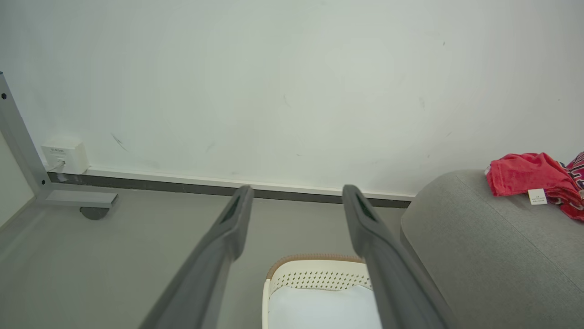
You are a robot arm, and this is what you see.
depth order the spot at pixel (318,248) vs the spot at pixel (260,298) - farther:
The spot at pixel (318,248).
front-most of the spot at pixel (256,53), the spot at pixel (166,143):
The spot at pixel (256,53).
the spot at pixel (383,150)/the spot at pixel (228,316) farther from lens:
The spot at pixel (383,150).
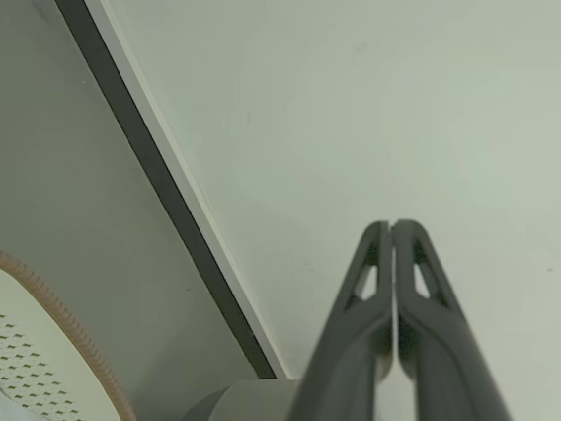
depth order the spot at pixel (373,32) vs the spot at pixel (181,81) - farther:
The spot at pixel (181,81).
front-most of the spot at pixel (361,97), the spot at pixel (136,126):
The spot at pixel (361,97).
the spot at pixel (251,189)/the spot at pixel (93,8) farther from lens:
The spot at pixel (251,189).
